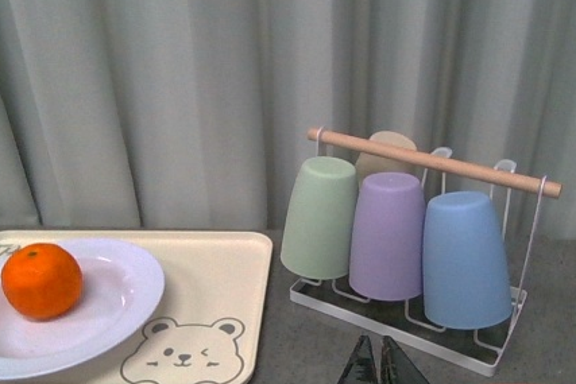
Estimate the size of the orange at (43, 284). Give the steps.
Actual size: about 7.9 cm
Endpoints: (25, 247), (59, 314)
Size in pixels = sqrt((59 - 25)^2 + (314 - 247)^2) = 75 px
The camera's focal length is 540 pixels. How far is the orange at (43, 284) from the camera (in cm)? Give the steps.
Depth = focal length * actual size / size in pixels = 540 * 7.9 / 75 = 56.9 cm
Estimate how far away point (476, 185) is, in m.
0.509
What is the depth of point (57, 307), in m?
0.557
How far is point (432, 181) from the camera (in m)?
0.516
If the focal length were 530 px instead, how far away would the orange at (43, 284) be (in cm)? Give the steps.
Depth = focal length * actual size / size in pixels = 530 * 7.9 / 75 = 55.8 cm
